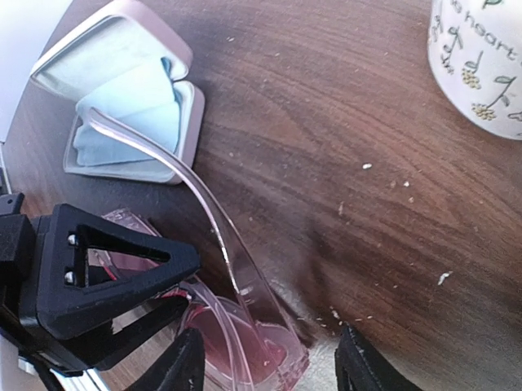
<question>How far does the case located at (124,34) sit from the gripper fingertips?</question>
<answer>~0.179 metres</answer>
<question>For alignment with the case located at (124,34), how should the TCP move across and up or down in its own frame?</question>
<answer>0.087 metres left, then 0.122 metres up</answer>
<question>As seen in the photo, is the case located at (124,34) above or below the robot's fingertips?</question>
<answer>Above</answer>
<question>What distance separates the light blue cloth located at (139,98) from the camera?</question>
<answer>~0.180 metres</answer>
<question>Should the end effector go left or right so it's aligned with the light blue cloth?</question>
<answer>Left</answer>
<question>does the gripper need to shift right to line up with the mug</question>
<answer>Yes</answer>
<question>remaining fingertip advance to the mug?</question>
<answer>~0.015 metres</answer>
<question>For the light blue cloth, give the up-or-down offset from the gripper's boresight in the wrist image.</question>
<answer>0.079 metres up</answer>
